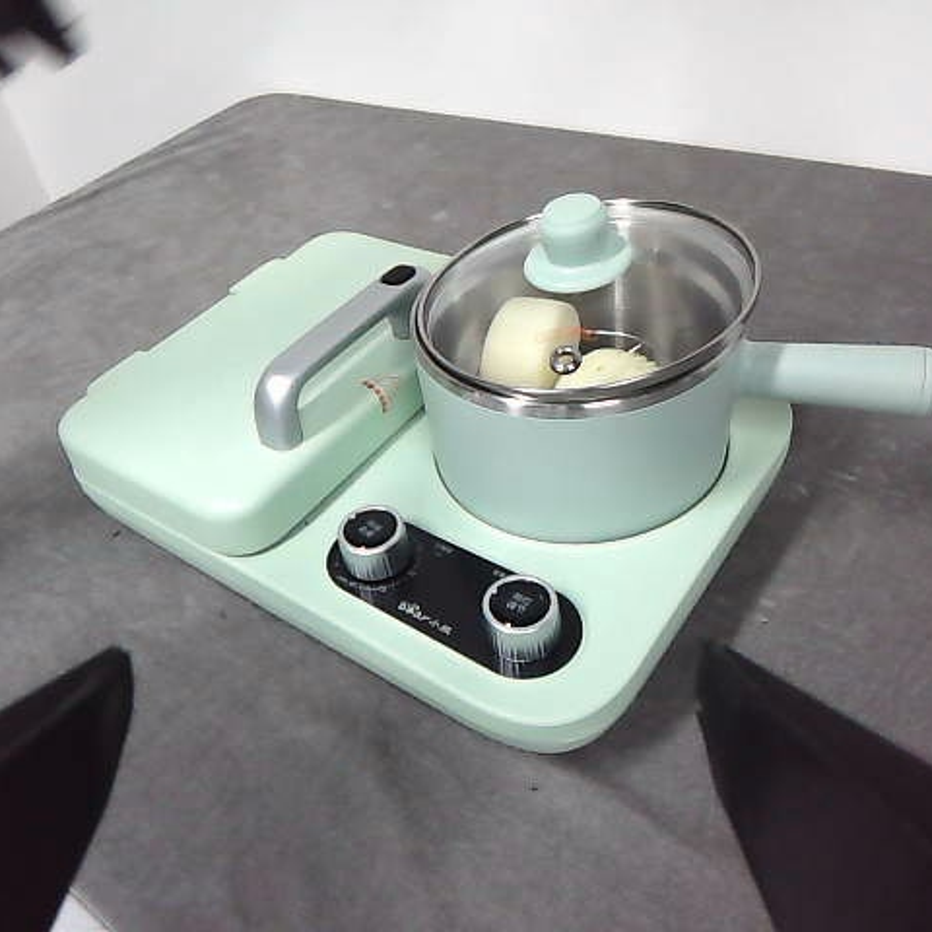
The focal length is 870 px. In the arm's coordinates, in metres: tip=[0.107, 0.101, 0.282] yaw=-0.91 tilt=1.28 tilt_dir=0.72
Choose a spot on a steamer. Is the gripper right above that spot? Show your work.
Steamer: at (583, 437)
Going straight down, the gripper lands: below the picture
Gap right in the picture ≈ 0.047 m
Gap up in the picture ≈ 0.220 m
Picture right, in the arm's axes = (cos(yaw), sin(yaw)) = (cos(-0.91), sin(-0.91)) = (0.614, -0.790)
Picture up, in the arm's axes = (-sin(yaw), cos(yaw)) = (0.790, 0.614)
Move = gap right * picture right + gap up * picture up = 0.047 * (0.614, -0.790) + 0.220 * (0.790, 0.614) = (0.203, 0.098) m
New position = tip + move = (0.107, 0.101) + (0.203, 0.098) = (0.310, 0.199) m
Length of the move = sqrt(0.203^2 + 0.098^2) = 0.225 m
Lined up (within 0.02 m)? 0.225 >= 0.02, so no
